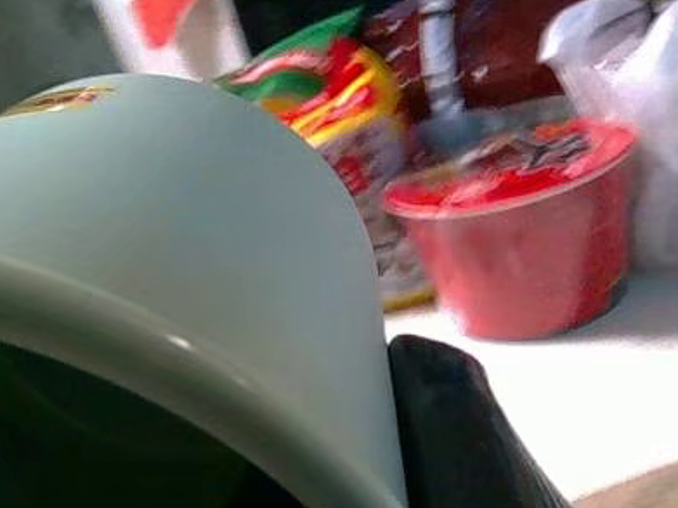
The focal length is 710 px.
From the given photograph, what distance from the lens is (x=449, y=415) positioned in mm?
58

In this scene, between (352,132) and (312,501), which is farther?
(352,132)

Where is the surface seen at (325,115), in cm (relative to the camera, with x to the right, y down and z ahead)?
(-0.8, -8.0, 41.1)

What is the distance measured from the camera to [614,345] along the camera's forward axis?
12.93 inches

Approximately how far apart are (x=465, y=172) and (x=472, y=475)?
330mm

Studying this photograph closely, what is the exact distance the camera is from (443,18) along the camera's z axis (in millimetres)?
420

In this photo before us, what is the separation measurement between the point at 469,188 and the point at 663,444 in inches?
5.80

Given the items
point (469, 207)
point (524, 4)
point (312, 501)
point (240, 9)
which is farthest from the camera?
point (240, 9)

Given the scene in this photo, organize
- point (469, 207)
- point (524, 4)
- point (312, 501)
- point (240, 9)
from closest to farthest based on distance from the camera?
point (312, 501), point (469, 207), point (524, 4), point (240, 9)

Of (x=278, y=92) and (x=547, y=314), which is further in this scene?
(x=278, y=92)

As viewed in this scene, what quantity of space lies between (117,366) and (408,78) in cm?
41.6

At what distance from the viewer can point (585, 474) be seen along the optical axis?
260 millimetres

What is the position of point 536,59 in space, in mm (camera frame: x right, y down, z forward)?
(110, -108, 403)

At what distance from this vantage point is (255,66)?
0.494 metres

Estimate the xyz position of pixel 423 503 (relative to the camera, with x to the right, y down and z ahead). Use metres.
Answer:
(0.006, 0.019, 0.051)

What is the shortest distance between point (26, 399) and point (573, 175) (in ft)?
0.886

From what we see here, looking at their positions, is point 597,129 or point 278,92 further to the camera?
point 278,92

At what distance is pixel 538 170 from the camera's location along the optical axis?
13.27 inches

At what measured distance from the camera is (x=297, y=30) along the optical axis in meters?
0.522

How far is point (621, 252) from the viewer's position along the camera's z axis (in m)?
0.349

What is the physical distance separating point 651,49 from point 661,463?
0.555 feet

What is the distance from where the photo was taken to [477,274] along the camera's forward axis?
34.8 cm
